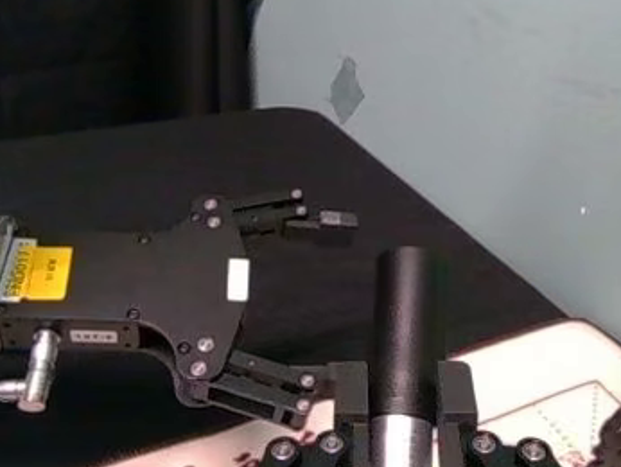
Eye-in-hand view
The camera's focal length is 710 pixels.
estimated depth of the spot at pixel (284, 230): 0.331 m
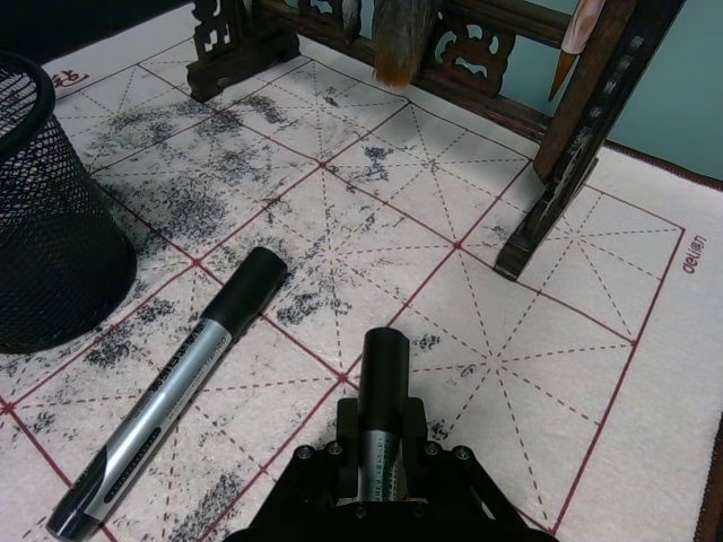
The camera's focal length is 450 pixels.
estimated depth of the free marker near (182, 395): 0.181 m
